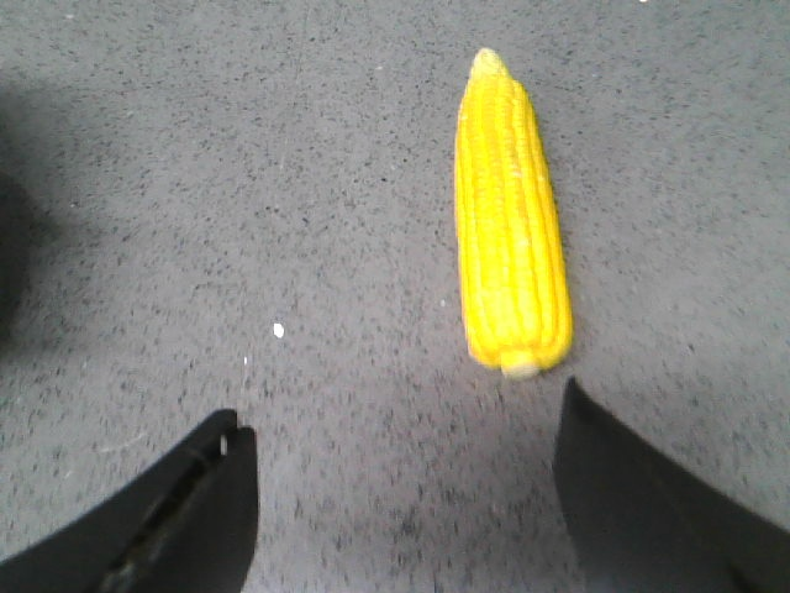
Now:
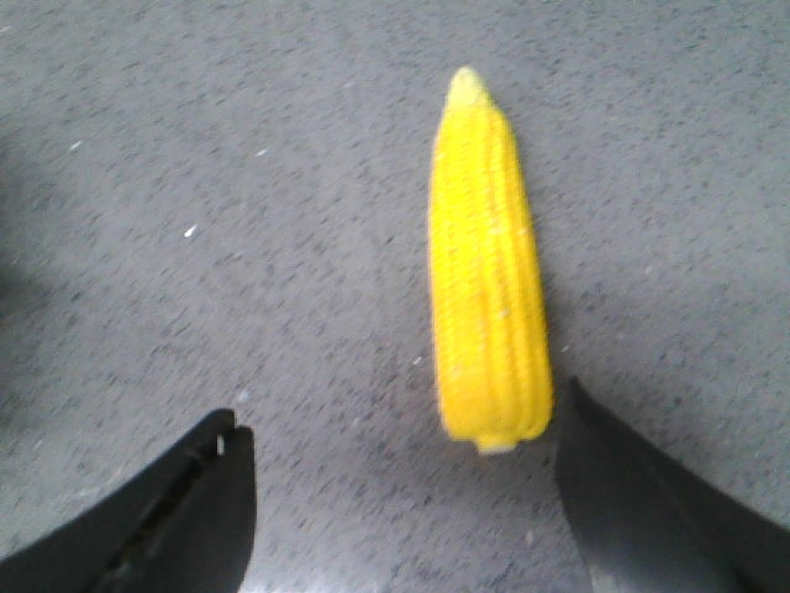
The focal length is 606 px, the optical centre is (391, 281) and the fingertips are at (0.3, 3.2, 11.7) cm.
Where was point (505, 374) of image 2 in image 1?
[529, 295]
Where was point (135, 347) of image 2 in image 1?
[178, 283]
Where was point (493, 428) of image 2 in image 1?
[516, 345]
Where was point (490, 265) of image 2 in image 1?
[513, 202]
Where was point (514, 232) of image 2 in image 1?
[534, 177]
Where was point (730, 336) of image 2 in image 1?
[739, 290]
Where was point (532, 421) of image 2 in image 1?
[554, 340]
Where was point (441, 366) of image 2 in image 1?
[467, 294]
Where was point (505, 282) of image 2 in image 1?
[527, 217]
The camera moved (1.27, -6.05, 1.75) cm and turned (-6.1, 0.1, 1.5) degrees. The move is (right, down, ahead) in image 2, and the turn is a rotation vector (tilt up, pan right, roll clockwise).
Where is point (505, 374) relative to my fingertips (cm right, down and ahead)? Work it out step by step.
Same point in image 1: (529, 295)
Lens distortion: small
Without the rotation = (529, 295) rotated by (6.1, -0.1, -1.5) degrees = (528, 227)
Shift in y = 227 - 374 = -147 px
Pixels from centre = 227 - 281 = -54 px
Depth = (focal length * move down - pixels from centre * move ahead) / shift = (606 * (-6.05) - (-54) * 1.75) / (-147) = (-3666.3 - (-94.5)) / (-147) = -3571.8 / (-147) = 24.3 cm
Right of the camera = (x - centre x) * depth / focal length = (505 - 391) * 24.3 / 606 = 4.6 cm
Down from the camera = (y - centre y) * depth / focal length = (374 - 281) * 24.3 / 606 = 3.7 cm
From the fingertips = (right, down, depth) - fingertips = (4.6, 3.7, 24.3) - (0.3, 3.2, 11.7) = (4.3, 0.5, 12.6) cm
Would the fingertips close on that exact spot? no
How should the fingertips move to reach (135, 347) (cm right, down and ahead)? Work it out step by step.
Same point in image 1: (178, 283)
Lens distortion: small
Without the rotation = (178, 283) rotated by (6.1, -0.1, -1.5) degrees = (175, 224)
Shift in y = 224 - 347 = -123 px
Pixels from centre = 224 - 281 = -57 px
Depth = (focal length * move down - pixels from centre * move ahead) / shift = (606 * (-6.05) - (-57) * 1.75) / (-123) = (-3666.3 - (-99.75)) / (-123) = -3566.55 / (-123) = 29.0 cm
Right of the camera ≈ -12.1 cm
Down from the camera ≈ 3.1 cm
From the fingertips = (right, down, depth) - fingertips = (-12.1, 3.1, 29.0) - (0.3, 3.2, 11.7) = (-12.4, -0.1, 17.3) cm
Would the fingertips close on that exact spot? no
